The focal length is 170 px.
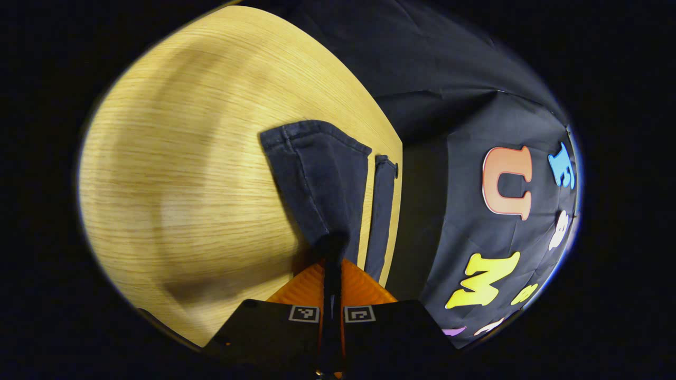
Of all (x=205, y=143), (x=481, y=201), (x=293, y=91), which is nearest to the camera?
(x=205, y=143)

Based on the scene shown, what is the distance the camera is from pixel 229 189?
0.087 m

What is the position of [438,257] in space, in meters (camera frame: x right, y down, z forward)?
(0.414, 0.300, 0.555)

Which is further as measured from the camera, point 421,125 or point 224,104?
point 421,125

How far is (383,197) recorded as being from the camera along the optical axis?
340 millimetres

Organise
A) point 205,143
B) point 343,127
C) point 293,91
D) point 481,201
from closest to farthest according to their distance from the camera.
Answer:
point 205,143
point 293,91
point 343,127
point 481,201

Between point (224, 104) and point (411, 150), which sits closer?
point (224, 104)

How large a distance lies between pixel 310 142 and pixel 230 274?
0.129m

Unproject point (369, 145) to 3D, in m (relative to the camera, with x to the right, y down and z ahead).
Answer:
(0.057, -0.096, 0.284)

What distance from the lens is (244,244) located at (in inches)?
3.84

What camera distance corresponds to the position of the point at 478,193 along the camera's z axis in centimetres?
47.0

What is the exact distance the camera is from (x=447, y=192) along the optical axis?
53.5 centimetres

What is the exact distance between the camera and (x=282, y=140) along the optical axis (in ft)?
0.366

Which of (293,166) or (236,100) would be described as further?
(293,166)

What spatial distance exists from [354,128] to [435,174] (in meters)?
0.479

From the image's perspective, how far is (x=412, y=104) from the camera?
545 millimetres

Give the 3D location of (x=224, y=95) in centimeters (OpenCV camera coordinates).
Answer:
(-6.9, -6.8, 6.9)

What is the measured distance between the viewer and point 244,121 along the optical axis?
88 mm

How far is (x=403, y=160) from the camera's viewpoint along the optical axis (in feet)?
2.035

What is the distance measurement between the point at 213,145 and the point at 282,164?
0.054 meters

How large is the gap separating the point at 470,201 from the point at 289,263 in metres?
0.649

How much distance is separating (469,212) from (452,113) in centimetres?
44.4
